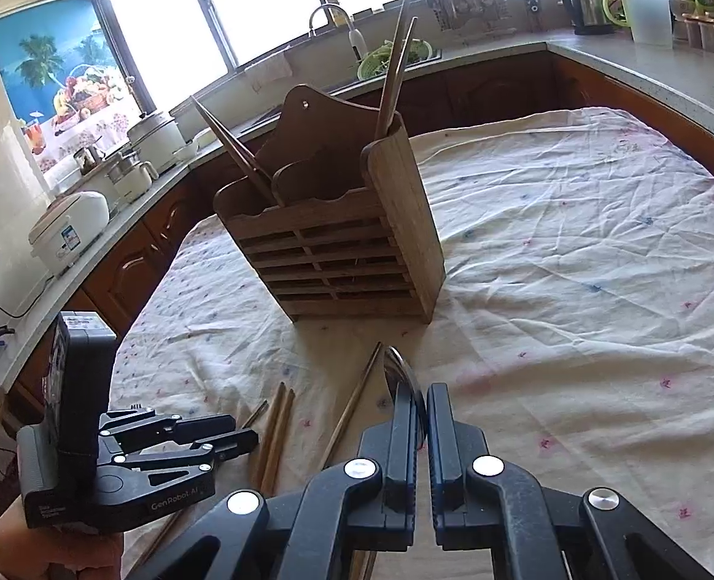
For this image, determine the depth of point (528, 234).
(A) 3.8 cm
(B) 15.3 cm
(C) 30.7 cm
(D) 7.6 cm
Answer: C
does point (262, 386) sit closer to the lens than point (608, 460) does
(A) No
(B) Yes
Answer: A
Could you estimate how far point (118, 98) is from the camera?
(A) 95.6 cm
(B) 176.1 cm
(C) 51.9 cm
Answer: B
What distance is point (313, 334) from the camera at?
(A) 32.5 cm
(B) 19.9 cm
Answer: A
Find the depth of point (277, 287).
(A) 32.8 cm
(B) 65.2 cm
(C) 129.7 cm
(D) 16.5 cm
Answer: A
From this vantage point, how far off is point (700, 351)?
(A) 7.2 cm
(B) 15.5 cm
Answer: B
